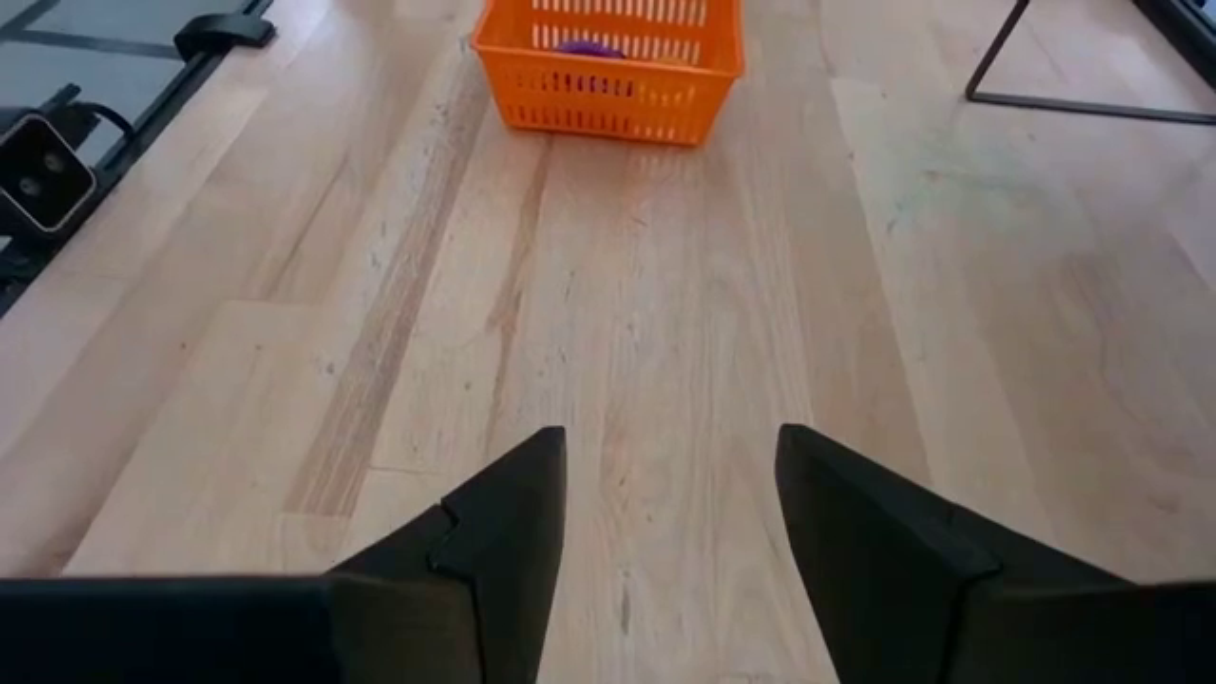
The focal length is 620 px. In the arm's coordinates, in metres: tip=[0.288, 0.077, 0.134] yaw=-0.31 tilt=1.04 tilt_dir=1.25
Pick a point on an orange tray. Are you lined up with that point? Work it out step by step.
Orange tray: pixel (648, 95)
Where the gripper would land if lowered vertically: (635, 643)
Gap right in the picture ≈ 0.012 m
Gap up in the picture ≈ 0.276 m
Picture right, in the arm's axes = (cos(yaw), sin(yaw)) = (cos(-0.31), sin(-0.31)) = (0.952, -0.305)
Picture up, in the arm's axes = (-sin(yaw), cos(yaw)) = (0.305, 0.952)
Move = gap right × picture right + gap up × picture up = 0.012 × (0.952, -0.305) + 0.276 × (0.305, 0.952) = (0.096, 0.259) m
New position = tip + move = (0.288, 0.077) + (0.096, 0.259) = (0.384, 0.336) m
Length of the move = √(0.096² + 0.259²) = 0.276 m
Lined up (within 0.02 m)? 0.276 ≥ 0.02, so no
